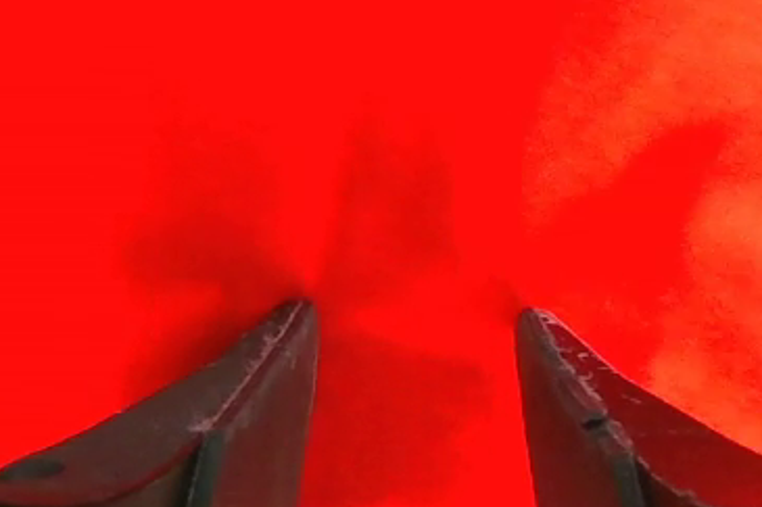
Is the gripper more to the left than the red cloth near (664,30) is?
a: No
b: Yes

b

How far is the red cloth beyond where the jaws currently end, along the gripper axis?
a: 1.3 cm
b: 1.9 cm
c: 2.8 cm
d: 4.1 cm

d

